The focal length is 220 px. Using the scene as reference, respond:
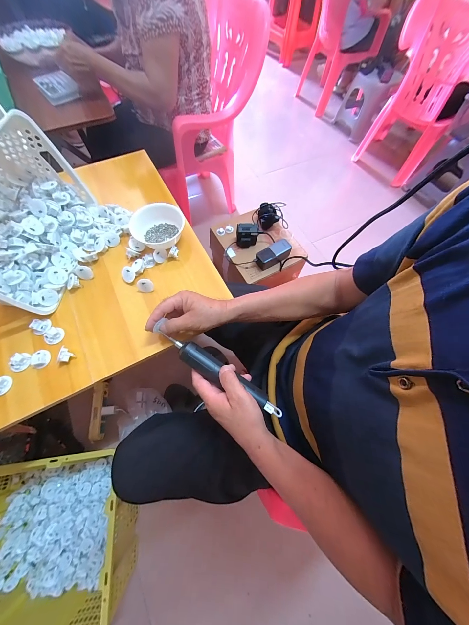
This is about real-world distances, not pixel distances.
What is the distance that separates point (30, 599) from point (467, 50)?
231.7 cm

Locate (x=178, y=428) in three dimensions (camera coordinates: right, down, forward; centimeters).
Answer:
(-11.0, 22.7, 42.6)

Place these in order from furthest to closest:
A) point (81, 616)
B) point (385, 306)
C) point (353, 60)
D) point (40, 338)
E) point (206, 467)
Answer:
point (353, 60), point (81, 616), point (40, 338), point (206, 467), point (385, 306)

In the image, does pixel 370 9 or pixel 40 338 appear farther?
pixel 370 9

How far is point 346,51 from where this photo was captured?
4.537ft

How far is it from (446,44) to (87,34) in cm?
160.0

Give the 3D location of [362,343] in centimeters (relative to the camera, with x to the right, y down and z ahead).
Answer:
(16.6, 4.0, 28.1)

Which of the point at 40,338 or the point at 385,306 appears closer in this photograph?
the point at 385,306

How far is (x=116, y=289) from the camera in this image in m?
0.465

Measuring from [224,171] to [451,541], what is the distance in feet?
3.904

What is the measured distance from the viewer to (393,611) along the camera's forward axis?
234mm

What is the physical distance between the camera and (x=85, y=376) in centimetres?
38.9

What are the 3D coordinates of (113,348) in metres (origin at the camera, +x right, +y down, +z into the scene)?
(-0.228, 0.068, 0.410)

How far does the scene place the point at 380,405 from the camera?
9.05 inches

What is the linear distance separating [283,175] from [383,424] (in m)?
1.556

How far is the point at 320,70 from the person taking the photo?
1.656 meters

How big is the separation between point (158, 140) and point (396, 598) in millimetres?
1202

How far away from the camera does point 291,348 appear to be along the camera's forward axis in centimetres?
46.8

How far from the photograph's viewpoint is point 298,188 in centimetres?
145.5

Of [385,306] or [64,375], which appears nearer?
[385,306]

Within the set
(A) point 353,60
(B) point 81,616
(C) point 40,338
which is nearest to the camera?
(C) point 40,338

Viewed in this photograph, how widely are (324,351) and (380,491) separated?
17.5 cm

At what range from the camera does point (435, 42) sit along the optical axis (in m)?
0.910
